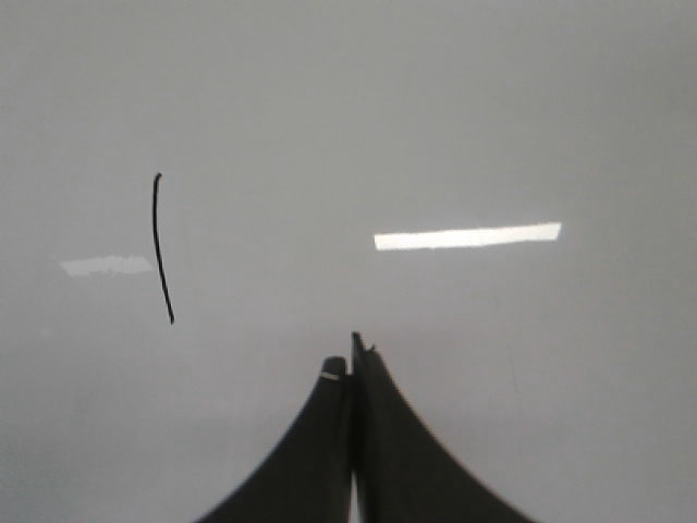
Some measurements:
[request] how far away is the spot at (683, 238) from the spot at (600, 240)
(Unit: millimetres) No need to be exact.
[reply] 50
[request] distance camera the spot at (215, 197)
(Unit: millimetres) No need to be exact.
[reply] 398
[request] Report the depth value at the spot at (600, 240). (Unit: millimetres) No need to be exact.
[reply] 355
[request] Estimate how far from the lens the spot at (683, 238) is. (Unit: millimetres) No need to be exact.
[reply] 348
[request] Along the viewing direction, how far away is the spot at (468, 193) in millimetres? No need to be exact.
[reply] 369
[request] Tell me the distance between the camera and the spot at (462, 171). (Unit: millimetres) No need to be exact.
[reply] 370
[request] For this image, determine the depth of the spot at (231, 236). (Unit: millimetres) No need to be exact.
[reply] 393
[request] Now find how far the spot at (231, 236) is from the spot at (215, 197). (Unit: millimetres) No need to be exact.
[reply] 32
